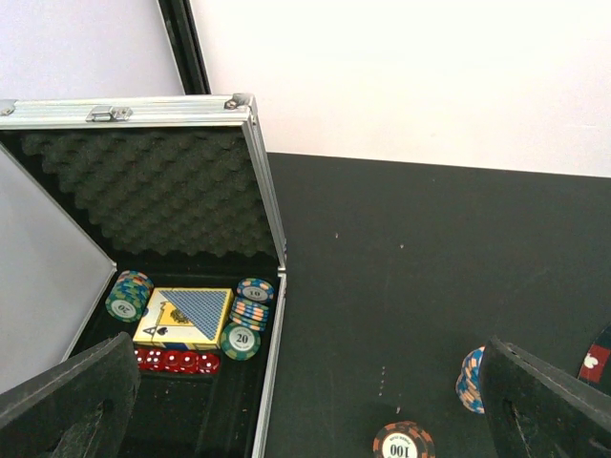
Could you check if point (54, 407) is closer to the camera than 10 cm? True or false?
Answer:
true
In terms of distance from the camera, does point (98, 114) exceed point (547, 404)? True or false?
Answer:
true
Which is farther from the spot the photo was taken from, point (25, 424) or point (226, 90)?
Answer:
point (226, 90)
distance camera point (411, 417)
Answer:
33.7 cm
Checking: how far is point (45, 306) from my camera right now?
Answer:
34.7 cm
